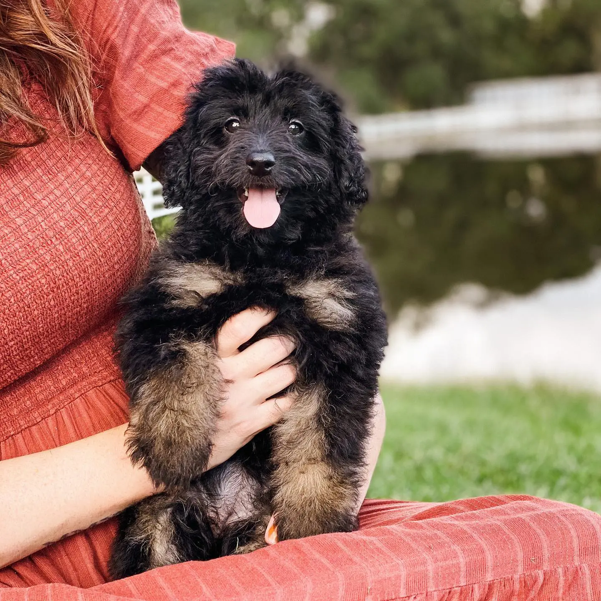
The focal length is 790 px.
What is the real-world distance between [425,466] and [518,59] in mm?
63832

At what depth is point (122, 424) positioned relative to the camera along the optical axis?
7.03 feet

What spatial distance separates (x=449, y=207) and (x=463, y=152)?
13828mm

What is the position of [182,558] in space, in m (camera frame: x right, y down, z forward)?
(-0.32, 0.70, 2.13)

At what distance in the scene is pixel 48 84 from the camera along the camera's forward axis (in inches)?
89.2

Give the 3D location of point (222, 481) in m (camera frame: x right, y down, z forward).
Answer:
(-0.22, 0.51, 2.22)

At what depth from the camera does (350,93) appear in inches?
107

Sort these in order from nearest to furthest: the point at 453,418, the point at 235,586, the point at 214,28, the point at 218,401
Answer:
the point at 235,586 → the point at 218,401 → the point at 453,418 → the point at 214,28

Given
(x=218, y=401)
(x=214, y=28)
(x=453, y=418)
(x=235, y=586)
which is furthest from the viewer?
(x=214, y=28)

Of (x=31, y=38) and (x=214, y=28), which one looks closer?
(x=31, y=38)

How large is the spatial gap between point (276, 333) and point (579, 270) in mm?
14304

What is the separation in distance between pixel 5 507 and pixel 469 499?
3.77 ft

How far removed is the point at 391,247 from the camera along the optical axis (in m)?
18.3

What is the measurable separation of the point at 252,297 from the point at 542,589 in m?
1.01

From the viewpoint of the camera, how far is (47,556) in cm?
202

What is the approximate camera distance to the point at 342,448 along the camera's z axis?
6.88 ft

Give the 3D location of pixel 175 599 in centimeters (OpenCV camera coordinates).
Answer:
(-26, 62, 165)

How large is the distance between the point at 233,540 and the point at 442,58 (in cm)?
5426

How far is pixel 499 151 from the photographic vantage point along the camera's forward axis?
36.8 metres

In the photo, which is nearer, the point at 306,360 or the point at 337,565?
the point at 337,565

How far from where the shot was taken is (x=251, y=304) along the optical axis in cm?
214

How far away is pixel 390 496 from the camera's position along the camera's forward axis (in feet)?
13.9

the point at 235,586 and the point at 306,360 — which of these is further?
the point at 306,360
